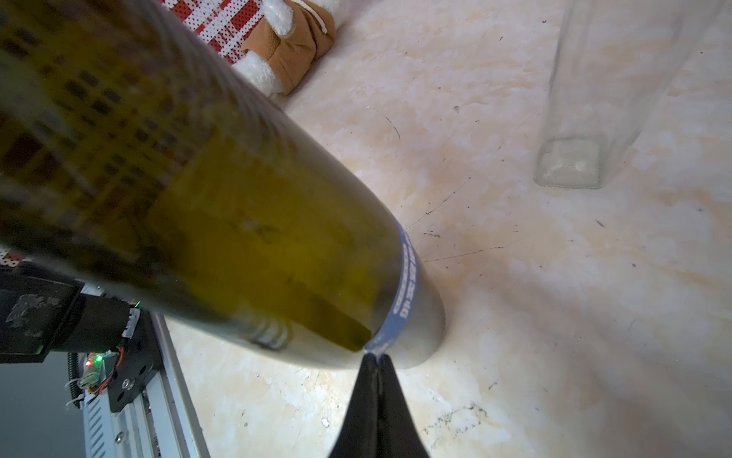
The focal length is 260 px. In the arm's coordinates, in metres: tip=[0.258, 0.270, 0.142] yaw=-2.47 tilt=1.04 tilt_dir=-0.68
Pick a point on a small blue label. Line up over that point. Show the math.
Small blue label: pixel (397, 317)
Spot straight below the gripper: (428, 381)
Gap right in the picture ~ 0.011 m (measured parallel to the ground, though from here the point appears left of the landing spot)
Gap up in the picture ~ 0.018 m
Picture right, in the arm's axes = (cos(yaw), sin(yaw)) = (cos(-2.47), sin(-2.47)) = (-0.783, -0.622)
Picture up, in the arm's axes = (-sin(yaw), cos(yaw)) = (0.622, -0.783)
Move = gap right * picture right + gap up * picture up = 0.011 * (-0.783, -0.622) + 0.018 * (0.622, -0.783) = (0.003, -0.021) m
Goal = tip + move = (0.258, 0.270) + (0.003, -0.021) = (0.261, 0.249) m
Distance to move = sqrt(0.003**2 + (-0.021)**2) = 0.021 m
Lined up to begin with (within 0.02 m)? 0.021 >= 0.02, so no
